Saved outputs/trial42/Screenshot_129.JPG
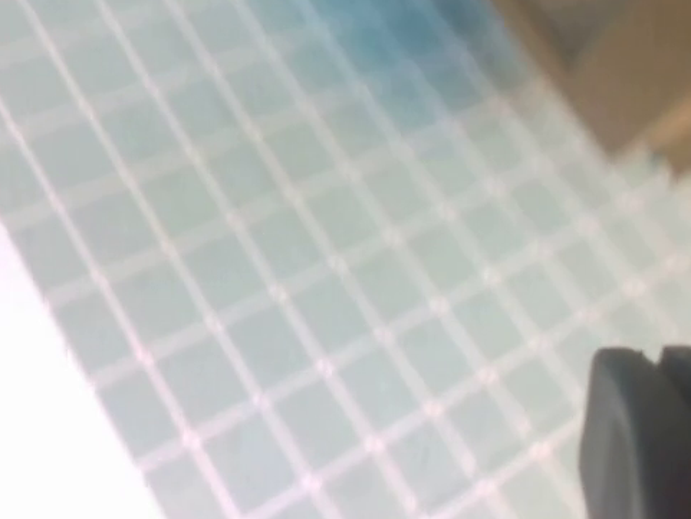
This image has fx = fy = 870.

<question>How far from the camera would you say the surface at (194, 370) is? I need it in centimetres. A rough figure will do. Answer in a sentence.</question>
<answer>The picture puts the surface at (194, 370) at a depth of 42 centimeters.</answer>
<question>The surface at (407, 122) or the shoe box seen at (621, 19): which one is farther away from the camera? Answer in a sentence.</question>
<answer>Comparing the shoe box seen at (621, 19) and the surface at (407, 122), the more distant object is the surface at (407, 122).</answer>
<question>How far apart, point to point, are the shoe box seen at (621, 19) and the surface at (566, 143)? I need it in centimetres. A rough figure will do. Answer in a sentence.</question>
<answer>The shoe box seen at (621, 19) and the surface at (566, 143) are 20 centimeters apart.</answer>
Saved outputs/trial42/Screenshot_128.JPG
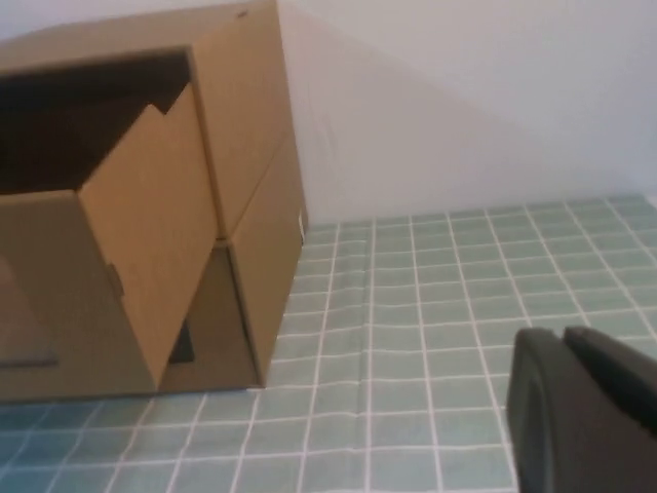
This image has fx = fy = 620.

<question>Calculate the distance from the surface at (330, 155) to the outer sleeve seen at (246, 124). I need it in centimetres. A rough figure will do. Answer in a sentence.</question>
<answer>The distance separating the surface at (330, 155) and the outer sleeve seen at (246, 124) is roughly 23 centimeters.</answer>
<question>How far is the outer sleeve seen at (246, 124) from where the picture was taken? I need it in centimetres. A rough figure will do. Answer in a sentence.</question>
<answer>The outer sleeve seen at (246, 124) sits 54 centimeters from the camera.</answer>
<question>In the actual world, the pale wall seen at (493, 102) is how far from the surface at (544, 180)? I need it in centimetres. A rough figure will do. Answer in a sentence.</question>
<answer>As the crow flies, the pale wall seen at (493, 102) to the surface at (544, 180) is 12 centimeters.</answer>
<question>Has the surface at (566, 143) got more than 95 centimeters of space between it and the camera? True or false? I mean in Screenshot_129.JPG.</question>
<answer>false</answer>
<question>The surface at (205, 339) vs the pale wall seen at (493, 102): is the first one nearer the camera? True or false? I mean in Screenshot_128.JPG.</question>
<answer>true</answer>
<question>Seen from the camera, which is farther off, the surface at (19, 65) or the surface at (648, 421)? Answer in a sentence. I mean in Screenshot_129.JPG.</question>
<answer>In terms of distance to the camera, between the surface at (19, 65) and the surface at (648, 421) the larger belongs to the surface at (19, 65).</answer>
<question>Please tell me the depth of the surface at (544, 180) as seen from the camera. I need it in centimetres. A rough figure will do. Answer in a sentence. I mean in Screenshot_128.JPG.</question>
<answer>The surface at (544, 180) is at a depth of 75 centimeters.</answer>
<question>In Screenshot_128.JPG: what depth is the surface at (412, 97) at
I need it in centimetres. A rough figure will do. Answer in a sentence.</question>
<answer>From where the picture was taken, the surface at (412, 97) is about 72 centimeters away.</answer>
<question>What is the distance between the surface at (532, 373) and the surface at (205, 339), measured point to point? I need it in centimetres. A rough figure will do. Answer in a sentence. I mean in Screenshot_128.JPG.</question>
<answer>Measured point to point, the surface at (532, 373) and the surface at (205, 339) are 42 centimeters apart.</answer>
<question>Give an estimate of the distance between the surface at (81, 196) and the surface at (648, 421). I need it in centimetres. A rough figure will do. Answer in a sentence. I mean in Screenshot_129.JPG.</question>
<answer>The 3D distance between the surface at (81, 196) and the surface at (648, 421) comes to 39 centimeters.</answer>
